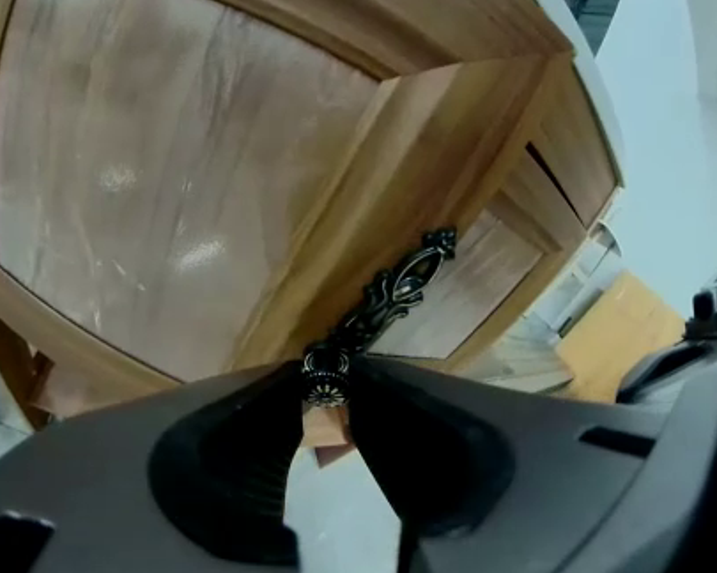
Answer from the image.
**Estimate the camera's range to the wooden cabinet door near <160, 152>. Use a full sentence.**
From the lens, the wooden cabinet door near <160, 152> is about 10 centimeters away.

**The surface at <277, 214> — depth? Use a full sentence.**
Looking through the camera, the surface at <277, 214> is about 14 centimeters away.

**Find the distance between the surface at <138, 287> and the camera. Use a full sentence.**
The surface at <138, 287> has a depth from the camera of 14 centimeters.

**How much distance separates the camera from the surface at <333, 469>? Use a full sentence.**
The range from the camera to the surface at <333, 469> is 61 centimeters.

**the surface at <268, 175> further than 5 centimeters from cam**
yes

